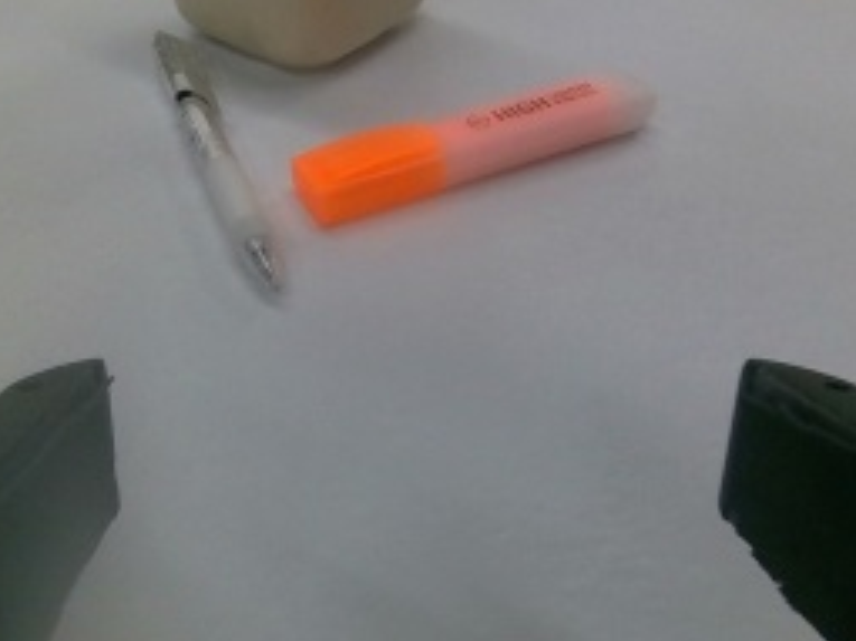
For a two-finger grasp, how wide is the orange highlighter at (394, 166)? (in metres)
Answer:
0.021 metres
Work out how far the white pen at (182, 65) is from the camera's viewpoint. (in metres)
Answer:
0.257 metres
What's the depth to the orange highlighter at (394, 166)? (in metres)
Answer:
0.208 metres
